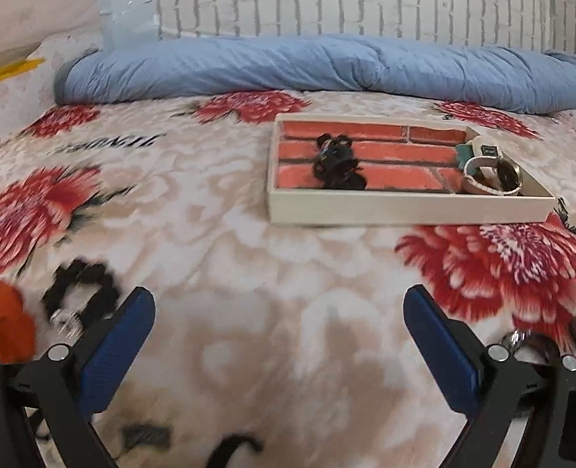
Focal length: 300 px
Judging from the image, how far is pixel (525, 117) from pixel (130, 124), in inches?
Approximately 42.7 inches.

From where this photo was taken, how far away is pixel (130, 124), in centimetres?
Approximately 56.4 centimetres.

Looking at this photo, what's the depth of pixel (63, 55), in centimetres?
Approximately 69.4 centimetres.

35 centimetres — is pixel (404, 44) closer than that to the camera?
No.

